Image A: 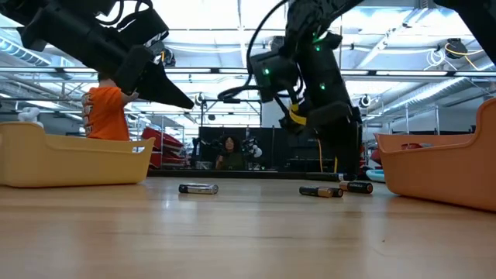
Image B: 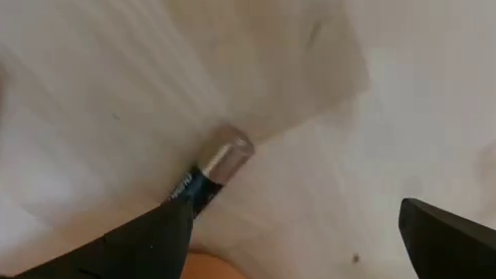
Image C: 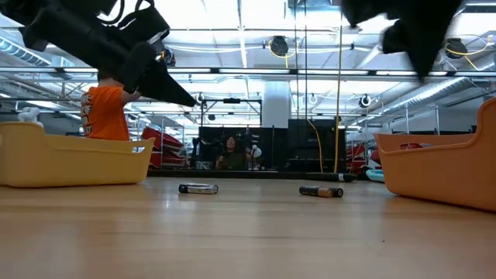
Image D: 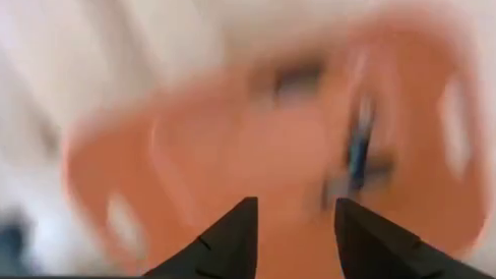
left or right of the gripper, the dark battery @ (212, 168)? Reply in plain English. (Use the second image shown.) Left, that's it.
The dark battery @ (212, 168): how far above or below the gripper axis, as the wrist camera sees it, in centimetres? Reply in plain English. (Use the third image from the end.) About 0.9 cm up.
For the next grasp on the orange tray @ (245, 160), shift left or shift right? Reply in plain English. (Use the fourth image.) Looks like left.
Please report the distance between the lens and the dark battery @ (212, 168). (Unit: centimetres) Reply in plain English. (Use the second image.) About 11.8 cm.
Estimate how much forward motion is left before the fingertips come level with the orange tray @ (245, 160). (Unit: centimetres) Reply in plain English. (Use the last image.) 13.2 cm more.
